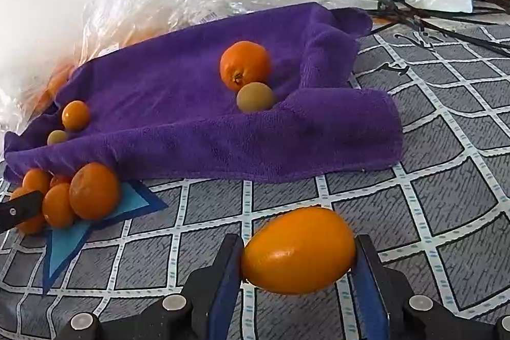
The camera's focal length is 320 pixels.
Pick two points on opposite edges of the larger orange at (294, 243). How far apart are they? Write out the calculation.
Physical size ~ 2.8 cm
Opposite edges: (284, 213), (310, 292)
Apparent size = sqrt((310 - 284)**2 + (292 - 213)**2) = 83 px
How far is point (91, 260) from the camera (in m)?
0.164
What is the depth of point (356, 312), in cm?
11.9
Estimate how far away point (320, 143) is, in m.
0.169
